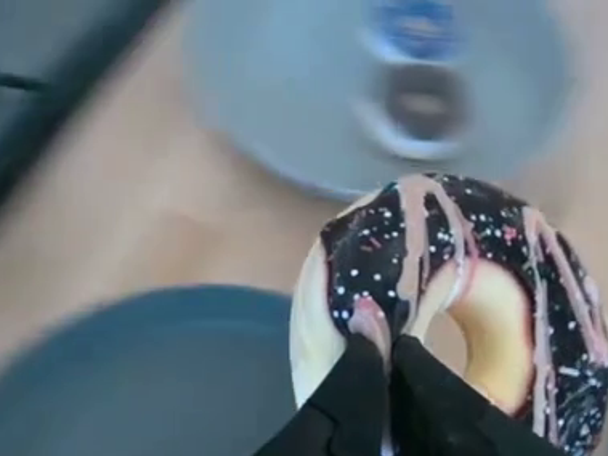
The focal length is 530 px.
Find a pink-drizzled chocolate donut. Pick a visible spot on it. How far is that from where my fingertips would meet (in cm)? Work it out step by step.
Where the fingertips would meet: at (383, 377), depth ≈ 10.9 cm
Pink-drizzled chocolate donut: at (438, 246), depth ≈ 11.8 cm
Ahead = object depth − fingertip depth = 11.8 − 10.9 = 0.9 cm
Right of the fingertips ≈ 1.3 cm
Down from the fingertips ≈ -2.8 cm
Straight-line distance = √(ahead² + right² + down²) = √(0.9² + 1.3² + (-2.8)²) = 3.2 cm
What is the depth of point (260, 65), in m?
0.266
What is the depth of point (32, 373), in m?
0.185
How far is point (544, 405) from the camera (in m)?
0.119
